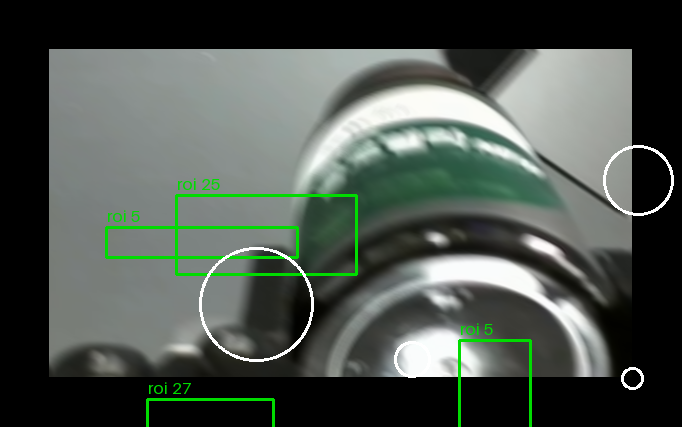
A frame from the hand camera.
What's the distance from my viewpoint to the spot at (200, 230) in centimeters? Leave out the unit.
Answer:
43.4
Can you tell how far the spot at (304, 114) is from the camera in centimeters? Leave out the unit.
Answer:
39.7
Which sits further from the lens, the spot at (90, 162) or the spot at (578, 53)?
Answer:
spot at (90, 162)
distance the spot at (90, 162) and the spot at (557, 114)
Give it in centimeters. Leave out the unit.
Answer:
23.1
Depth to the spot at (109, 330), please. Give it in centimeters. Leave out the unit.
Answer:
47.4
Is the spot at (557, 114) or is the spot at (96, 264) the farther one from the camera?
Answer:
spot at (96, 264)
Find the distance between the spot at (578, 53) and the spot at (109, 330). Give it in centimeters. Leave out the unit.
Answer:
31.3
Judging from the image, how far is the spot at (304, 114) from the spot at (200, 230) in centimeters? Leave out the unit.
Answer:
9.1
